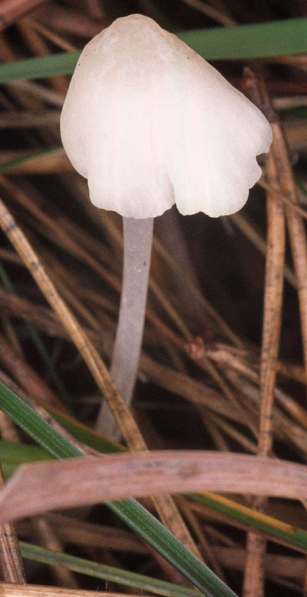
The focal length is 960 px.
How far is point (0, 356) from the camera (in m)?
0.106
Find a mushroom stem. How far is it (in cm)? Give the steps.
Pixel: (129, 316)
Edges: (112, 438), (141, 219)
Size in pixels = √((141 − 112)² + (438 − 219)²) = 221 px
Physical size ≈ 2.3 cm
Depth = focal length × physical size ÷ size in pixels = 960 × 2.3 ÷ 221 = 10.0 cm
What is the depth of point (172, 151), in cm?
7.8
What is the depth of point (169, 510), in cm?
9.1
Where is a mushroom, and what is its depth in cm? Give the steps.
Pixel: (155, 148)
Edges: (115, 434), (158, 27)
Size in pixels = √((158 − 115)² + (434 − 27)²) = 409 px
Physical size ≈ 3.3 cm
Depth = focal length × physical size ÷ size in pixels = 960 × 3.3 ÷ 409 = 7.7 cm
